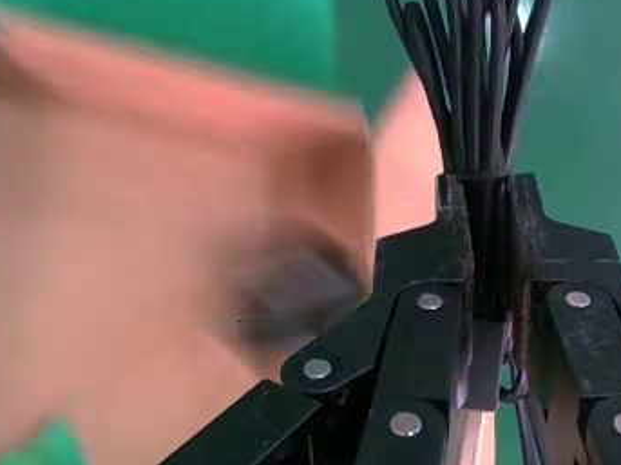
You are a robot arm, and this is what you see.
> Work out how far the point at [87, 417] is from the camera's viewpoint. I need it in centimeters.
35.3 centimeters.
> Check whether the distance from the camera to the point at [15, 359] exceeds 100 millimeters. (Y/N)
Y.
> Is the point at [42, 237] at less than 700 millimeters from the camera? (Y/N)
Y.
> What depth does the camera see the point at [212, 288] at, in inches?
15.5 inches.
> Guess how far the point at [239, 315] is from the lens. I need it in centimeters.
39.7 centimeters.
